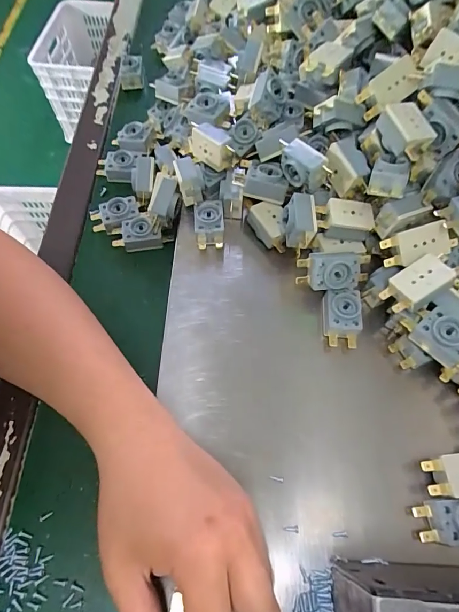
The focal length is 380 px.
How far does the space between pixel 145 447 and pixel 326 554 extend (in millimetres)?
140

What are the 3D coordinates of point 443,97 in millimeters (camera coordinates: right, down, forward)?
(164, -159, 305)

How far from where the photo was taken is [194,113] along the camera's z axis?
38.0 cm

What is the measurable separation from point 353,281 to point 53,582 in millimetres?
312

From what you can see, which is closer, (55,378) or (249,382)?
(55,378)

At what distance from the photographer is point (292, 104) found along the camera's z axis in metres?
0.368

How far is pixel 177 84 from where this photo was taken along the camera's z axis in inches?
16.72

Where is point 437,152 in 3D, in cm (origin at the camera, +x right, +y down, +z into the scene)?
(16.2, -11.9, 30.9)

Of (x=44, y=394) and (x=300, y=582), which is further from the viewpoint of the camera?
(x=44, y=394)

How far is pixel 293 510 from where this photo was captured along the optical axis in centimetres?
25.3

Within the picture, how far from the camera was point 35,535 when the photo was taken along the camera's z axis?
261 mm

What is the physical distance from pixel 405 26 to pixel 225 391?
13.57 inches

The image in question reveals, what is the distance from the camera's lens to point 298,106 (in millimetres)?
363

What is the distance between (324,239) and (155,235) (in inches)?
6.19

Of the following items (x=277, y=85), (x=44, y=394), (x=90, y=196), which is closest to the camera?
(x=44, y=394)

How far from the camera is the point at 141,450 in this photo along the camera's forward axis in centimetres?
22.2

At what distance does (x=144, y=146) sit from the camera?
1.357ft

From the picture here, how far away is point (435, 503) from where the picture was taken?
0.813 ft

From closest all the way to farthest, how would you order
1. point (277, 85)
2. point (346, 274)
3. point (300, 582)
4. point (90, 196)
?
1. point (300, 582)
2. point (346, 274)
3. point (277, 85)
4. point (90, 196)

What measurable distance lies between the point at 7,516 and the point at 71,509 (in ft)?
0.159

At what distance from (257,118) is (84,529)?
0.366m

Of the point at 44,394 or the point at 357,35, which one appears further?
the point at 357,35

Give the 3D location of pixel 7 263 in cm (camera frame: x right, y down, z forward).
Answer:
(-17.5, -3.3, 29.2)
